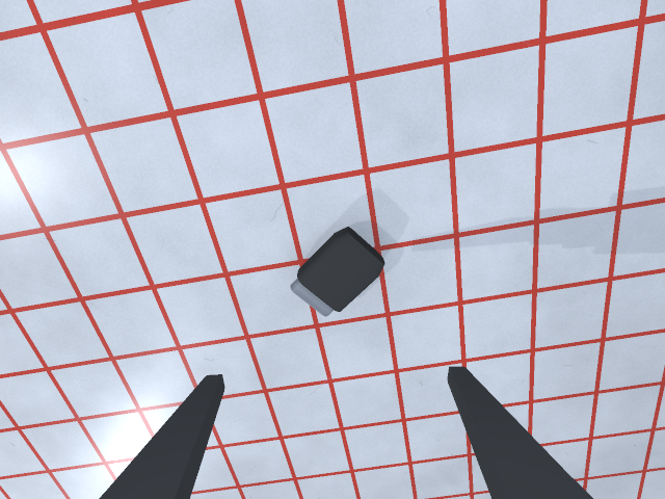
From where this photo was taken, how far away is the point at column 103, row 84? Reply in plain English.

137 mm or so.

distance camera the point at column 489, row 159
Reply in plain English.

It's 146 mm away.

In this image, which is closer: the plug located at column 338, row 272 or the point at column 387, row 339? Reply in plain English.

The plug located at column 338, row 272, I think.

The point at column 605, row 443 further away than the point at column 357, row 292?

yes

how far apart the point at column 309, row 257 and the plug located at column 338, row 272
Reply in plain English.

I'd say 18 mm.

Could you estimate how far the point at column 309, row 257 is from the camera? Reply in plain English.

Around 163 mm.

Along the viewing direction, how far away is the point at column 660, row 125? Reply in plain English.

Estimated at 140 mm.

